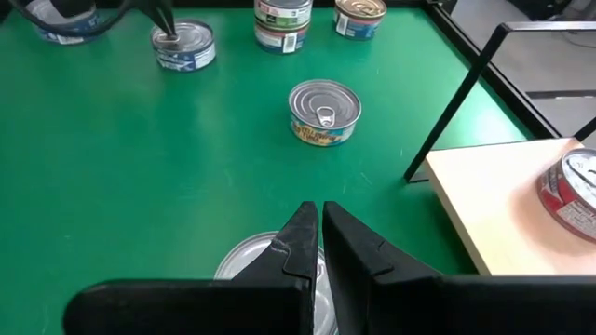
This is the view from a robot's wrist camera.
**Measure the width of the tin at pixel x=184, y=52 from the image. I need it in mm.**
82 millimetres

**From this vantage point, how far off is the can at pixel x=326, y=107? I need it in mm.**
358 millimetres

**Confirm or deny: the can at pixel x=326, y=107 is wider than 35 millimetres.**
yes

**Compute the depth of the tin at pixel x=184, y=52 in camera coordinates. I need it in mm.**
403 millimetres

